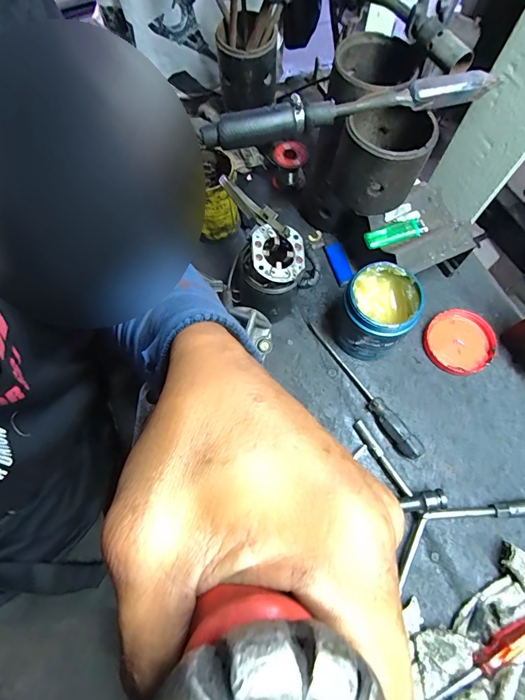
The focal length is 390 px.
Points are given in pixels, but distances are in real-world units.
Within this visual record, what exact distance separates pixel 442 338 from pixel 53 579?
0.578 metres

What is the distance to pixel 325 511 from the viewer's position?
0.322 ft

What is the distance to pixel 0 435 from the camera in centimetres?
29.7

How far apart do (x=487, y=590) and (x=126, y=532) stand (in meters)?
0.480

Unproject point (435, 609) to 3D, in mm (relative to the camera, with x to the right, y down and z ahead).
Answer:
(192, 288, 428)

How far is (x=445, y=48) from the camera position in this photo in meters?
0.366

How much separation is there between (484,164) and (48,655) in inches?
60.70

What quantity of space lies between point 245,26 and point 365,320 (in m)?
0.440

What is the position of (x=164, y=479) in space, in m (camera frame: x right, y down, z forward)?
(-0.028, 0.037, 0.112)

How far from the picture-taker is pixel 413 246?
0.487 m

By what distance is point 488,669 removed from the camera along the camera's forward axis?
1.245 feet

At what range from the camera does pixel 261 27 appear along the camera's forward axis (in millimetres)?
476

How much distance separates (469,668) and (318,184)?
1.923 feet

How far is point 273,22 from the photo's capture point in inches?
19.80

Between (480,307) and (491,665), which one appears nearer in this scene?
(491,665)

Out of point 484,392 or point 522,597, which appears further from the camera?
point 484,392

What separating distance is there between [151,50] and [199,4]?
11.8 cm

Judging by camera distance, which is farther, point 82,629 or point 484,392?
point 82,629

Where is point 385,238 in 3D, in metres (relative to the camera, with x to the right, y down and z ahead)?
(0.160, -0.146, 0.502)

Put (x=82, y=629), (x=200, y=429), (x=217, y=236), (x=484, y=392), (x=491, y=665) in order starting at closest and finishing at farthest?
(x=200, y=429)
(x=491, y=665)
(x=484, y=392)
(x=217, y=236)
(x=82, y=629)

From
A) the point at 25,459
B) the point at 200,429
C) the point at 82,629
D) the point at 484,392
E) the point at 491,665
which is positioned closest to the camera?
the point at 200,429

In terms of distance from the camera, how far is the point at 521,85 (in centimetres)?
55.4

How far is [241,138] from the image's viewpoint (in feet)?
1.174
